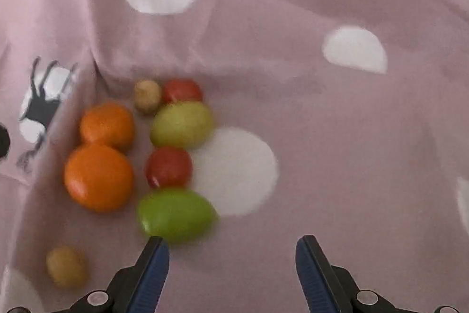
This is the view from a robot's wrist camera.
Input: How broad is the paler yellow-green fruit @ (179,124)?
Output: 4.2 cm
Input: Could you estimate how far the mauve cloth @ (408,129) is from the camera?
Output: 19.1 cm
